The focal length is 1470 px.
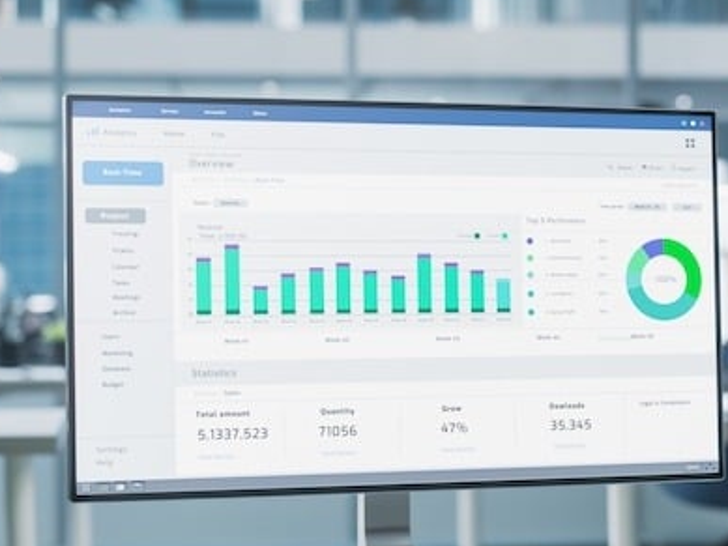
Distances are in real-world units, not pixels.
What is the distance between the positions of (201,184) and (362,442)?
0.31 m

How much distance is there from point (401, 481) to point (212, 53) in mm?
5207

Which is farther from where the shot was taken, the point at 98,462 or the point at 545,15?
the point at 545,15

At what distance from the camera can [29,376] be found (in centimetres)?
519

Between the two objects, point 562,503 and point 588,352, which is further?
point 562,503

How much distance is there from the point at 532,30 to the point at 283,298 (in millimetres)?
5224

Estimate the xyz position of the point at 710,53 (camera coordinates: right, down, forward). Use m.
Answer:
(1.56, -0.99, 6.55)

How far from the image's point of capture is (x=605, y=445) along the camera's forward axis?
5.16 feet

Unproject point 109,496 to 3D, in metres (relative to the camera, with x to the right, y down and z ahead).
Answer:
(-0.25, 0.22, 1.49)

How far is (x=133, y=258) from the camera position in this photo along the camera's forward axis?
59.0 inches

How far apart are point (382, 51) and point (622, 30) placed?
1.07m

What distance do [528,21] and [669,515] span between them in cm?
231

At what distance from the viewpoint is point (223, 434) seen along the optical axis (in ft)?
4.95

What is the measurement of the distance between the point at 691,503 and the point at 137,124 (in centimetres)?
389

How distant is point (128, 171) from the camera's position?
59.4 inches

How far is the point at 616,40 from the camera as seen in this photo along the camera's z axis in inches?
256

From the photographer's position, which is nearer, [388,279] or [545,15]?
[388,279]

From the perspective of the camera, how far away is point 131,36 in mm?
6554

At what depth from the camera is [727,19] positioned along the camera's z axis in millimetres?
6530

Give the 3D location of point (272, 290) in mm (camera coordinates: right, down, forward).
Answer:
(-93, 18, 1526)

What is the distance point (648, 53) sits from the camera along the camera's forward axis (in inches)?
256
